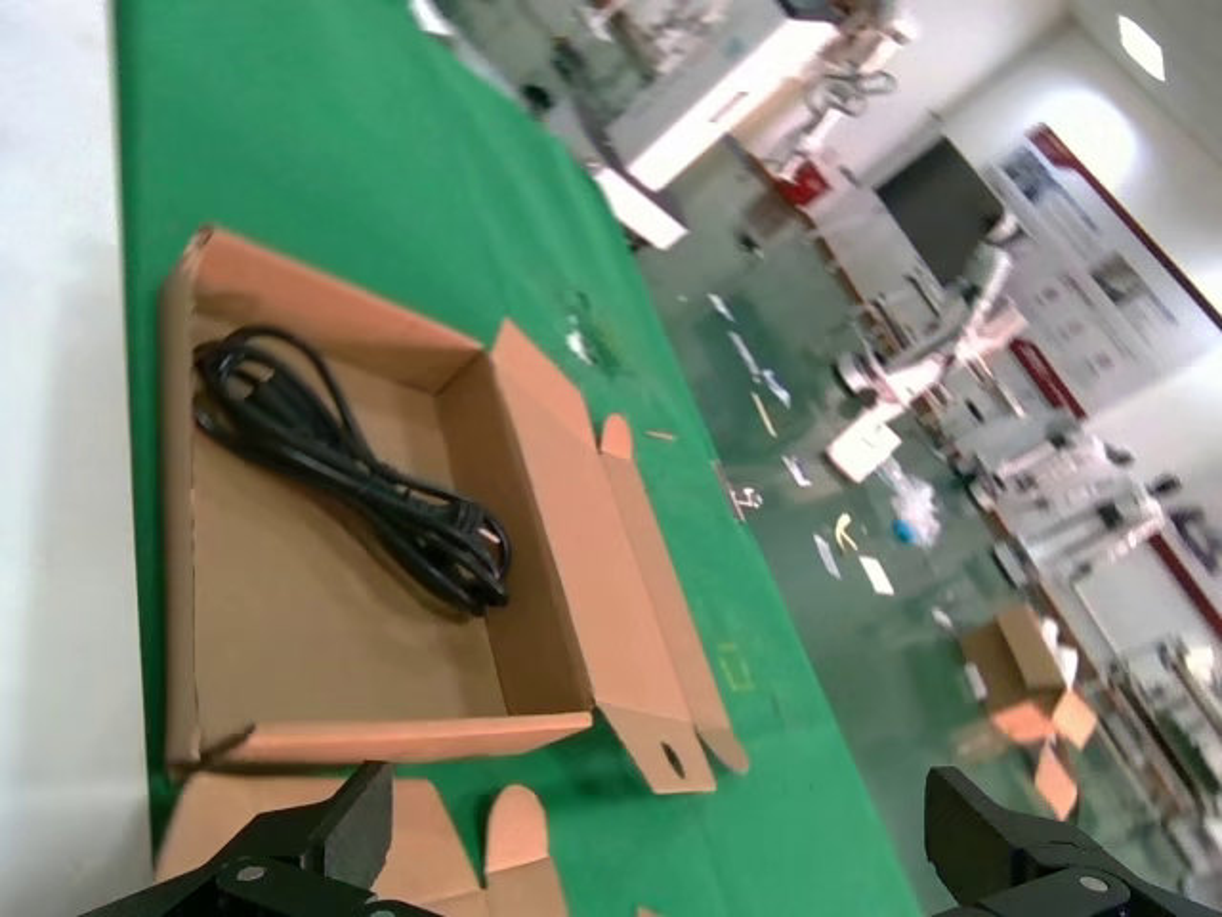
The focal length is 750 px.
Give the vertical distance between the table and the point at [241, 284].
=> It's 2.5 cm up.
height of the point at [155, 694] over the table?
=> It's 0.0 cm up.
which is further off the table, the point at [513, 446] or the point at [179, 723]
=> It's the point at [513, 446].
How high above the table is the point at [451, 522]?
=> Its height is 3.6 cm.
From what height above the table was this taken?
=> The camera is at 28.1 cm.
